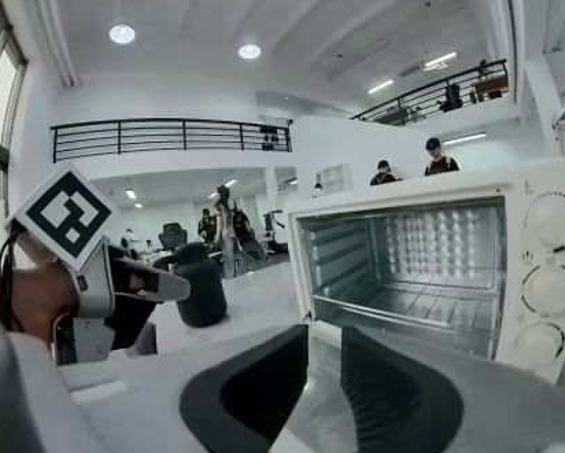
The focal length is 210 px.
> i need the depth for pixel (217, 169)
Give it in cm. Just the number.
517.7
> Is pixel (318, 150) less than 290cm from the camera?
no
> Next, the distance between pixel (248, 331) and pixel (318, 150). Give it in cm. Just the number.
502.5
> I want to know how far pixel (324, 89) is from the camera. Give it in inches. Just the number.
239.4
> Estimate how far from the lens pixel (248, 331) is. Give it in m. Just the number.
0.467
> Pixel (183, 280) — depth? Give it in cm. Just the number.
24.3
